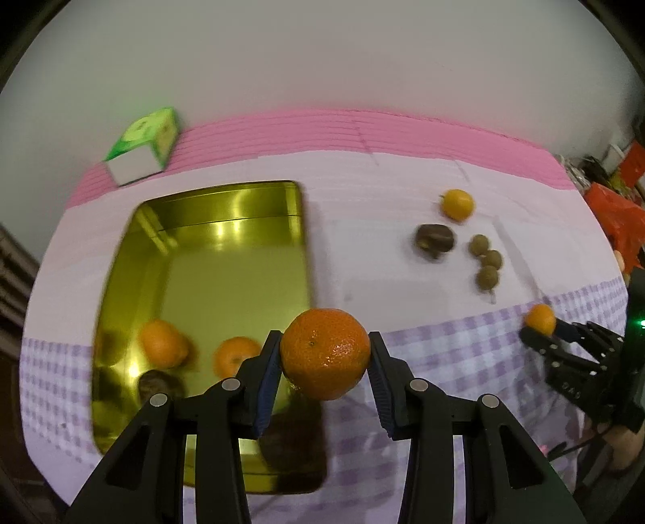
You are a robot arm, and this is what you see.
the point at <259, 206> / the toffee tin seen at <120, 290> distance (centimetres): 15.8
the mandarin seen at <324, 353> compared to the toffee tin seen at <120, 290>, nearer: mandarin
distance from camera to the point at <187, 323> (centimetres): 18.8
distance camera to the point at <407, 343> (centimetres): 19.0
